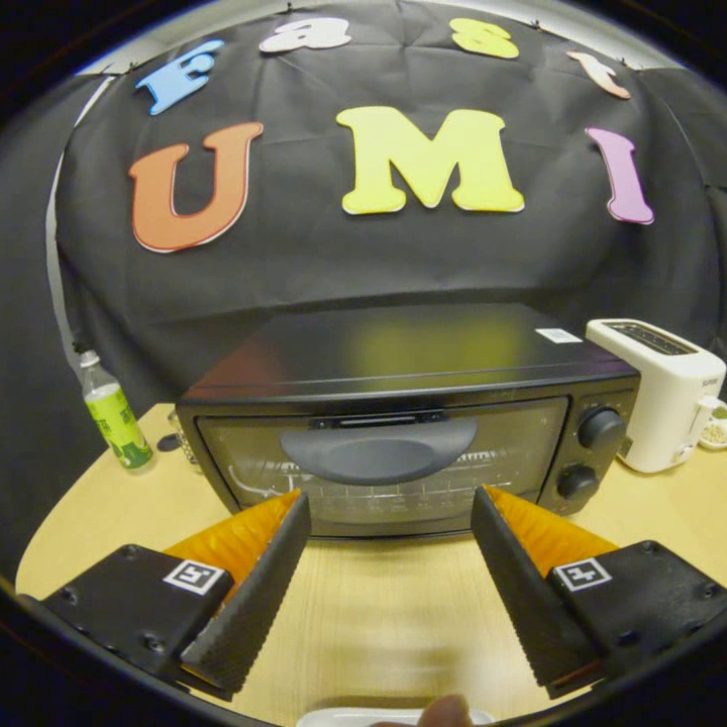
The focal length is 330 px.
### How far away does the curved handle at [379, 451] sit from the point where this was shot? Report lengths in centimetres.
The camera is 17.3cm from the curved handle at [379, 451].

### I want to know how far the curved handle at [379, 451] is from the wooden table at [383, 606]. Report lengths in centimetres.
Estimated: 17.6cm.

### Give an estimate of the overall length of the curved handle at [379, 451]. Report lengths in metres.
I'd say 0.096m.

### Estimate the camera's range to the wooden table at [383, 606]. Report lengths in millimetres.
About 210mm from the camera.

